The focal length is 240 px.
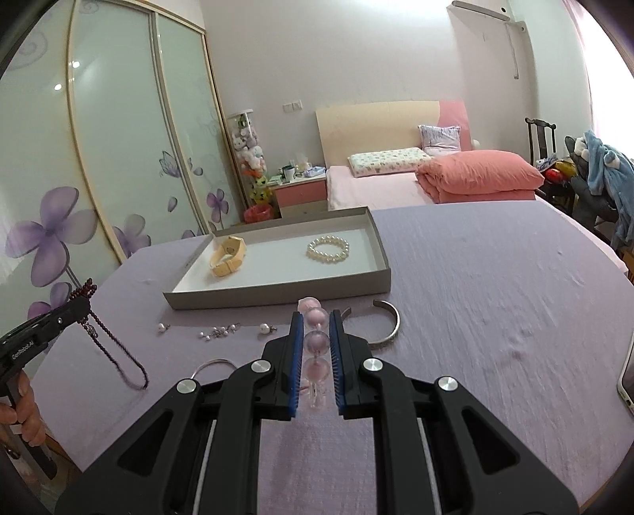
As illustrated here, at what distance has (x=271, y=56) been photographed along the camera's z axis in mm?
1669

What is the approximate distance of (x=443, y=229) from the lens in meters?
0.387

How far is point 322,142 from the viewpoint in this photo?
80.81 inches

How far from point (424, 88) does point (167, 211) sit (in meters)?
2.378

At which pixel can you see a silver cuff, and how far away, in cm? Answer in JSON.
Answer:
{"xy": [386, 329], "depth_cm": 24.3}

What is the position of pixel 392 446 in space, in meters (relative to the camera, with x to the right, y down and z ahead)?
(0.017, 0.043, 0.041)

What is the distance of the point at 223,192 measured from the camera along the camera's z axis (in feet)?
6.564

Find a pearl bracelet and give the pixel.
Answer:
[328,250]

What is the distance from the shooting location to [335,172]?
199.0 cm

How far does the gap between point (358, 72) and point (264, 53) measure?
0.900 meters

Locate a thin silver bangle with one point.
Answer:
(208, 367)

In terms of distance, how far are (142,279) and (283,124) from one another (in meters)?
2.051

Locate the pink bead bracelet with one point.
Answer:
[316,341]

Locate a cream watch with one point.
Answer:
(228,256)

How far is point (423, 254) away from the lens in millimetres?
340

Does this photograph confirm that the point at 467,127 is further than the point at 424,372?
Yes

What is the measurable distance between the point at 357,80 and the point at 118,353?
241.5 centimetres

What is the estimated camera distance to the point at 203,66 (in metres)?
1.566

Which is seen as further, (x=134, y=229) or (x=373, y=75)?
(x=373, y=75)

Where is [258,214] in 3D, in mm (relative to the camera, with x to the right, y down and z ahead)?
(-507, -371, 2041)

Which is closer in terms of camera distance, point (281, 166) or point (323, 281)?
point (323, 281)

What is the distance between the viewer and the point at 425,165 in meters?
1.294

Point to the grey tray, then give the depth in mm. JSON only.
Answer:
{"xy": [277, 295], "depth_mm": 296}
